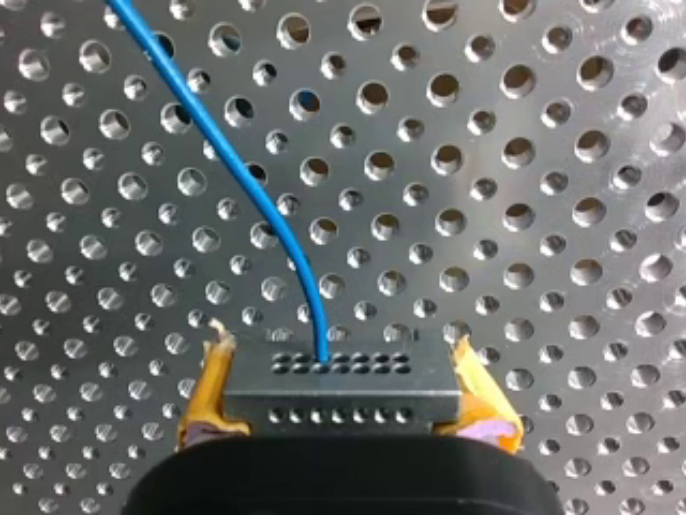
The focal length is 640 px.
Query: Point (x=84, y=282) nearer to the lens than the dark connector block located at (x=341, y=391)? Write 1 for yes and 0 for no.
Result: 0
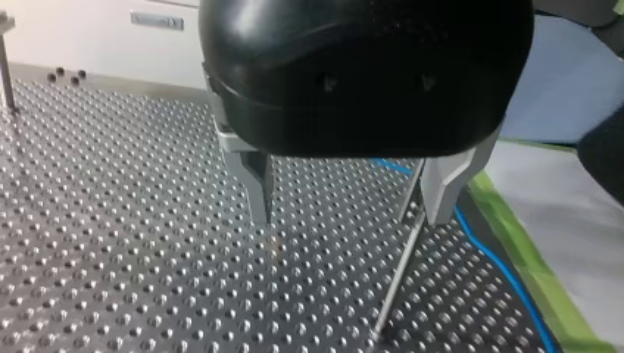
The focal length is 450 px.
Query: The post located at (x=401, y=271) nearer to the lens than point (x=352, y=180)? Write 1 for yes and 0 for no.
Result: 1
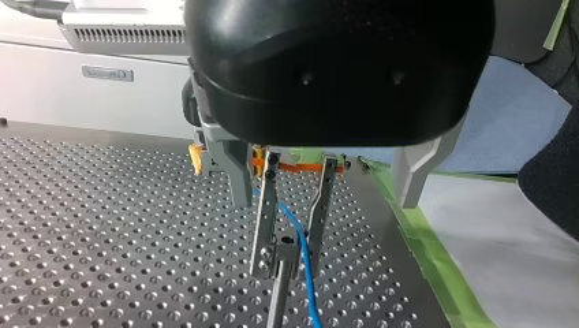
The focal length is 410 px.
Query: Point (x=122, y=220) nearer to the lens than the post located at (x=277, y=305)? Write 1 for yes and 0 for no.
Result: 0
